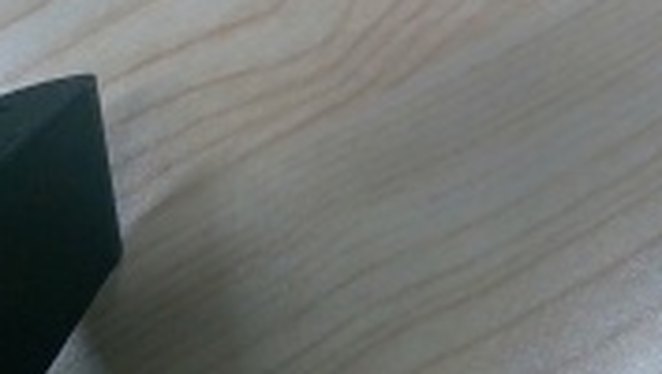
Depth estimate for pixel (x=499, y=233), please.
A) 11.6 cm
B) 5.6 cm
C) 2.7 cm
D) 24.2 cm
A

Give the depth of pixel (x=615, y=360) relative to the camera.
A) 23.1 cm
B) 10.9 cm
B

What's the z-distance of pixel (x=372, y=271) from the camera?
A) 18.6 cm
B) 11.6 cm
B

